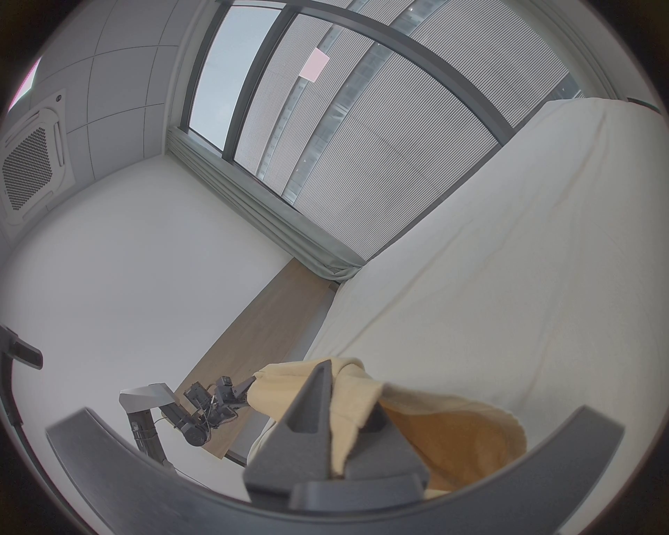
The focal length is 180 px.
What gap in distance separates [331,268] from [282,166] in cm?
90.0

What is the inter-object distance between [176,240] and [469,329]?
171.4cm

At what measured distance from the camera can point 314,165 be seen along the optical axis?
1194mm

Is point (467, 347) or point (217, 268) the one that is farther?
point (217, 268)

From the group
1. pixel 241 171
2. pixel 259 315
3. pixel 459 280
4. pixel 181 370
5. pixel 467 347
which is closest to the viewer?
pixel 467 347

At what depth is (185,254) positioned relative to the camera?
1.090 metres

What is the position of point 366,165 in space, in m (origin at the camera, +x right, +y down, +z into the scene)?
(0.214, -0.673, 1.075)

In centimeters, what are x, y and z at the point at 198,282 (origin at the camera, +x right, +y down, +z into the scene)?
(-91.4, 9.7, 104.5)

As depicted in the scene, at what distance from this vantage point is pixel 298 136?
1.102 metres

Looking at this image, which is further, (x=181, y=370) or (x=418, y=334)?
(x=181, y=370)

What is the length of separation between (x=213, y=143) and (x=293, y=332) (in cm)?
193.1

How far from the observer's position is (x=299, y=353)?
3.592ft

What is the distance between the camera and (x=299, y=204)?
1.419 m

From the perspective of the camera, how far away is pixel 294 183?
132.5 centimetres

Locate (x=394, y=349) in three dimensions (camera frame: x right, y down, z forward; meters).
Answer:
(0.176, 0.236, 0.484)

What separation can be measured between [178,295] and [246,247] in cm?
64.4

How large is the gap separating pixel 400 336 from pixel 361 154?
1.087 m

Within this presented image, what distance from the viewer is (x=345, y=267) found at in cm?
144.5

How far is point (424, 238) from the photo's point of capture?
823 millimetres

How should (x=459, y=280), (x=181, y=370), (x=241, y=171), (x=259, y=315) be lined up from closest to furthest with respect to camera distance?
1. (x=459, y=280)
2. (x=181, y=370)
3. (x=259, y=315)
4. (x=241, y=171)

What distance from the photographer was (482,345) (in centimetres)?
26.7

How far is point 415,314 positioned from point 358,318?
1.138ft

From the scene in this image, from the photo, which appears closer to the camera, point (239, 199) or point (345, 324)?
point (345, 324)
